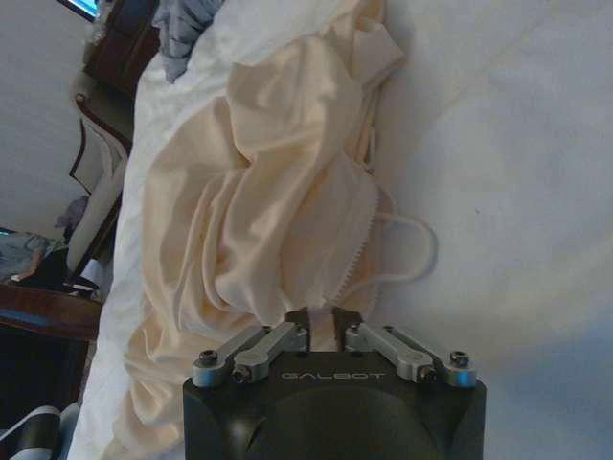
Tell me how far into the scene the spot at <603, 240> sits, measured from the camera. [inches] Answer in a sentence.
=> The camera is separated from the spot at <603, 240> by 6.5 inches.
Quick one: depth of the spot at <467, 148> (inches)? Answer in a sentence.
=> From the viewpoint of this photo, the spot at <467, 148> is 9.2 inches away.
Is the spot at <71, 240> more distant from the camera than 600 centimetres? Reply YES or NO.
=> NO
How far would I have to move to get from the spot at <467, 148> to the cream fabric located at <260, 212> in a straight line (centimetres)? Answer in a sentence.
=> From the spot at <467, 148> to the cream fabric located at <260, 212> it is 14.2 centimetres.
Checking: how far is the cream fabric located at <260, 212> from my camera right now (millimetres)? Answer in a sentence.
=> In this image, the depth of the cream fabric located at <260, 212> is roughly 262 millimetres.
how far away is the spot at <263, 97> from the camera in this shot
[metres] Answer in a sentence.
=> From the lens, the spot at <263, 97> is about 0.338 metres away.
